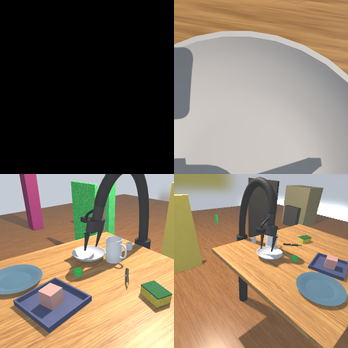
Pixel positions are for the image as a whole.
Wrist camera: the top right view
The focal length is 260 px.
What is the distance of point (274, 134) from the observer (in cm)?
16.5

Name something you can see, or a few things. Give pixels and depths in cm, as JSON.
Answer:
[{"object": "bowl", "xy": [254, 119], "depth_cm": 16.7}]

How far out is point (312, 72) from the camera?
0.466 ft

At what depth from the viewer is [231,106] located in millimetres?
170

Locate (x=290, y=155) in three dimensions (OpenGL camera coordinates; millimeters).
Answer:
(18, -42, -163)

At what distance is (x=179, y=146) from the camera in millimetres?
175

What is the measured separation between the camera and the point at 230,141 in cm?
17.0

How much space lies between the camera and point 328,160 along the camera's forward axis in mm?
156

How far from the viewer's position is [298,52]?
0.136m

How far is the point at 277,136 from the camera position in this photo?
0.539 feet

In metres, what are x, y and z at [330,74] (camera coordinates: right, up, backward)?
(0.036, 0.006, -0.134)

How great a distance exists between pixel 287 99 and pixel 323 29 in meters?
0.050

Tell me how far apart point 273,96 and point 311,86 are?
26 millimetres
